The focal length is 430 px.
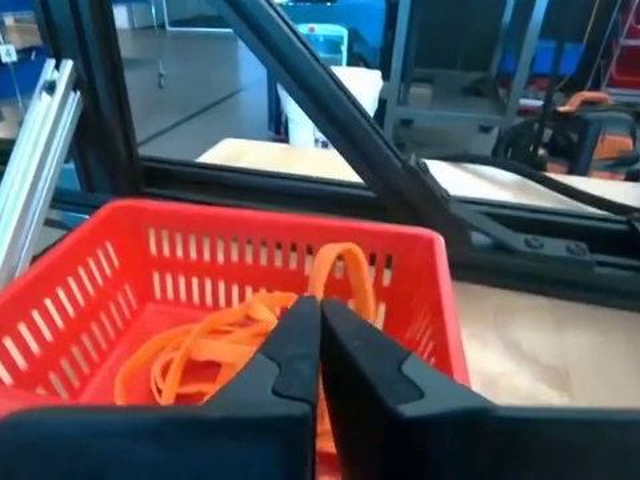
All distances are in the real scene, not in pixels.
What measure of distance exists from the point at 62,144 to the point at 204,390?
0.551 ft

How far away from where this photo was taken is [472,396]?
6.4 cm

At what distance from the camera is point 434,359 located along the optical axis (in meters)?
0.141

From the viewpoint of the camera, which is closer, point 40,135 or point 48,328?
point 48,328

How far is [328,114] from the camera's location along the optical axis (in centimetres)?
22.6

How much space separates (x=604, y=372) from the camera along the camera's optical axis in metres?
0.202

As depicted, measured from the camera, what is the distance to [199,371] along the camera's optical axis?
17.9cm

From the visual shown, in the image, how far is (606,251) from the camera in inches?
10.64

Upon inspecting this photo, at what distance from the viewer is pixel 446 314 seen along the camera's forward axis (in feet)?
0.467

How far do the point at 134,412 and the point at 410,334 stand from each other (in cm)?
15.3

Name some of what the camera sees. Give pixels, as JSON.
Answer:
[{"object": "orange band", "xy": [338, 272]}]

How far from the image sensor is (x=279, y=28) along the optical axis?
0.684 feet

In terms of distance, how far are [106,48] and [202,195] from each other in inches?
4.40

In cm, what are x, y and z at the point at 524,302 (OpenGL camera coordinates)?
(10.9, -3.3, -24.2)

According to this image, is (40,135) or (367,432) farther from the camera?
(40,135)

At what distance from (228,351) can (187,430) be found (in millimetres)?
144

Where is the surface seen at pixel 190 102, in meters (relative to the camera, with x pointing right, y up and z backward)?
(-0.771, 0.816, -2.473)

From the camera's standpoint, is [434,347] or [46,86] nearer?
[434,347]
